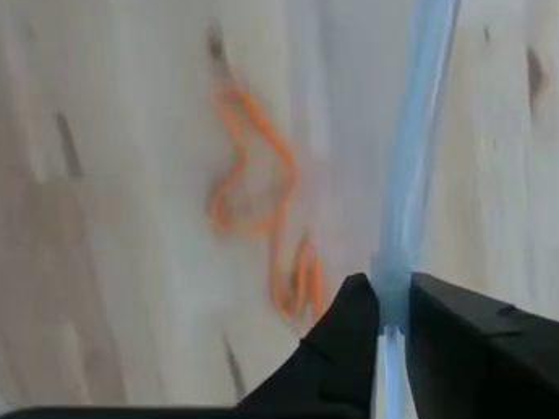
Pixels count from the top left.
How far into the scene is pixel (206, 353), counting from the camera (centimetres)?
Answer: 26.0 cm from the camera.
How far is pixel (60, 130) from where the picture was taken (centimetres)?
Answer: Maybe 22.5 cm.
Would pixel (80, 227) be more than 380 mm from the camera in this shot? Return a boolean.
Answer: False
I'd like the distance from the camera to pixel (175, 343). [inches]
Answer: 10.0 in from the camera.
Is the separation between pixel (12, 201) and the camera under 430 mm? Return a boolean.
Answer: True
